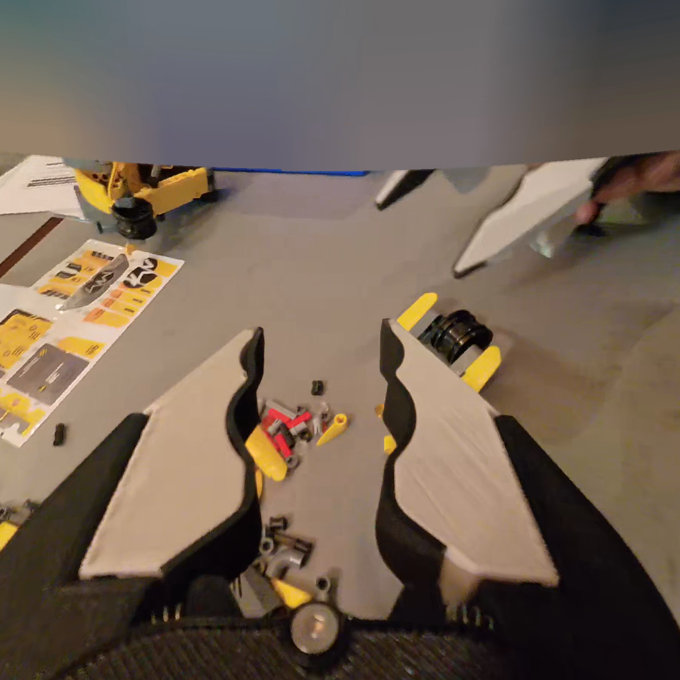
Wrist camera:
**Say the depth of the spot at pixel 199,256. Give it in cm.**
Roughly 36.6 cm from the viewpoint.

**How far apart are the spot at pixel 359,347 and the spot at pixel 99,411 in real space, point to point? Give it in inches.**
Around 7.3 in.

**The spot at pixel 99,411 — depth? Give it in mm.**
About 272 mm.

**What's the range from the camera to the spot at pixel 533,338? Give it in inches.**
About 10.3 in.

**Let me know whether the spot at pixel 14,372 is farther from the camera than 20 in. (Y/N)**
N.

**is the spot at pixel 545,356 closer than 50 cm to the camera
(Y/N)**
Y.

